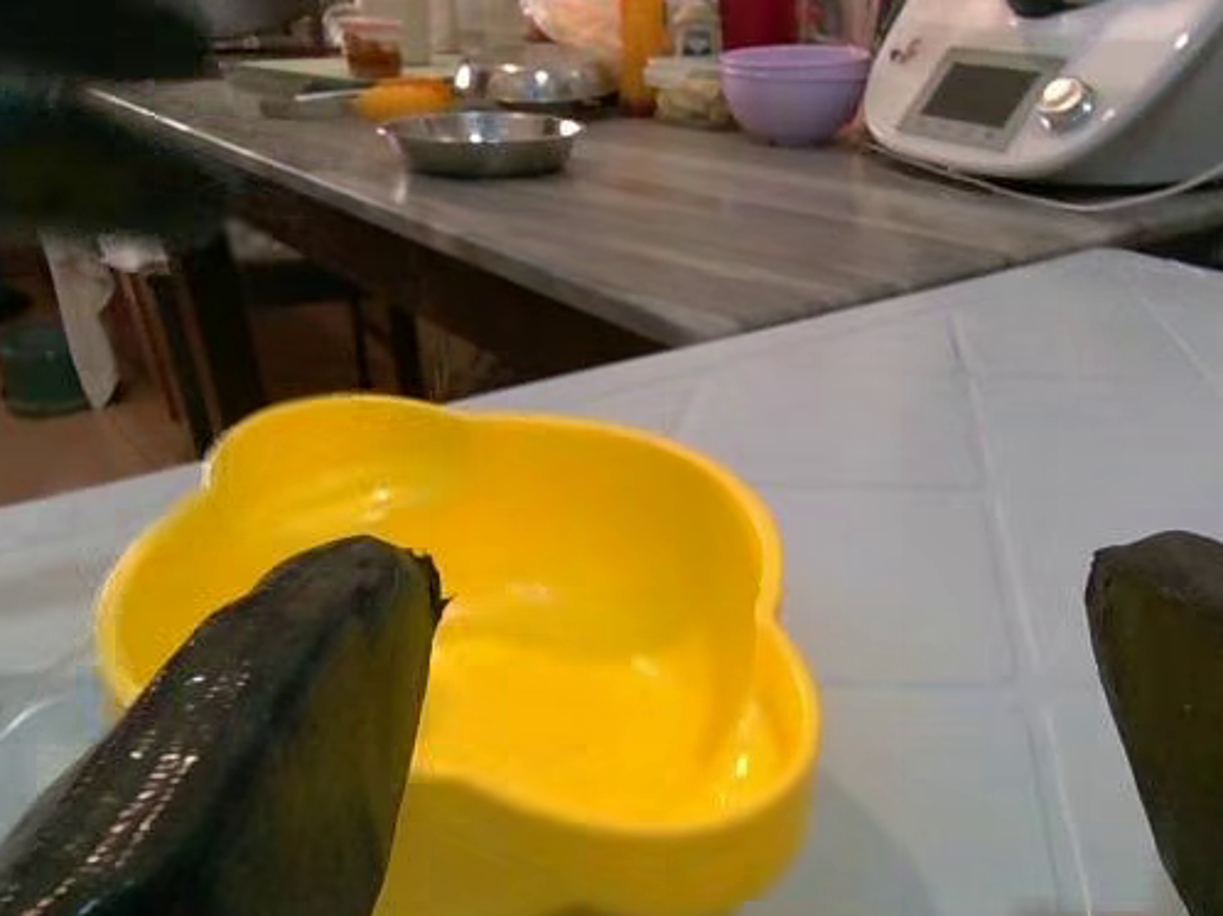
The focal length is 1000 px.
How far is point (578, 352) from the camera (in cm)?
55.6
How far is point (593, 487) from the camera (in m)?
0.22
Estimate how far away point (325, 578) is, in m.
0.08
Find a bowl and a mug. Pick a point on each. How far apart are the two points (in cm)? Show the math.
Bowl: pixel (516, 143), depth: about 76.3 cm
Mug: pixel (391, 6), depth: about 121.2 cm
Gap in the image plane: about 42.5 cm
Depth gap = 121.2 - 76.3 = 44.9 cm
Straight-line distance = sqrt(gap in the image plane^2 + depth gap^2) = sqrt(42.5^2 + 44.9^2) = 61.8 cm
